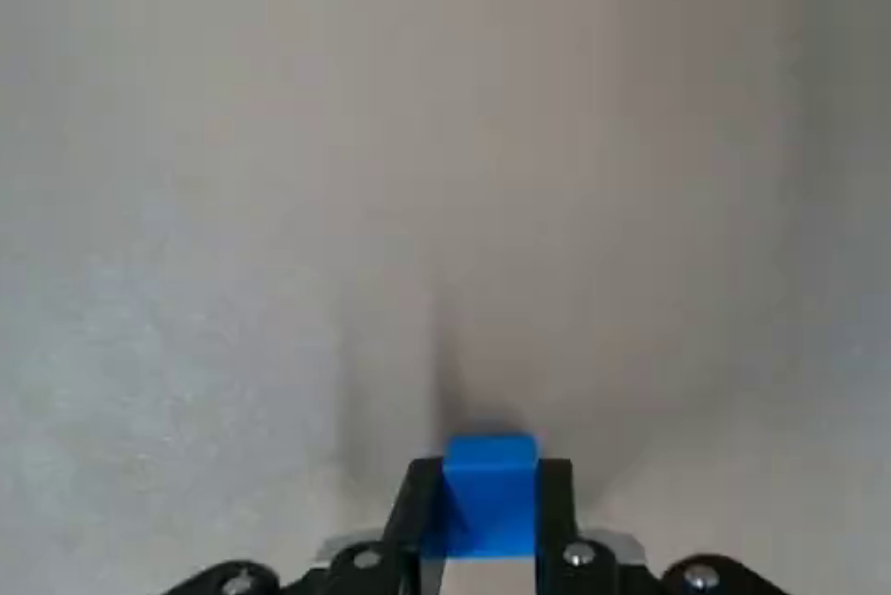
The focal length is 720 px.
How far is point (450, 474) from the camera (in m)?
0.14
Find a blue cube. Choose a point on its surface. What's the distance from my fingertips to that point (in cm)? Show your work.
Where the fingertips would meet: at (496, 491), depth: about 15.6 cm
Blue cube: at (491, 480), depth: about 14.0 cm
Ahead = object depth - fingertip depth = 14.0 - 15.6 = -1.6 cm
Right of the fingertips: about 0.0 cm
Down from the fingertips: about -0.7 cm
Straight-line distance = sqrt(ahead^2 + right^2 + down^2) = sqrt((-1.6)^2 + 0.0^2 + (-0.7)^2) = 1.7 cm
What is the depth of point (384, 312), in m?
0.17
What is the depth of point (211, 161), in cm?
16.6
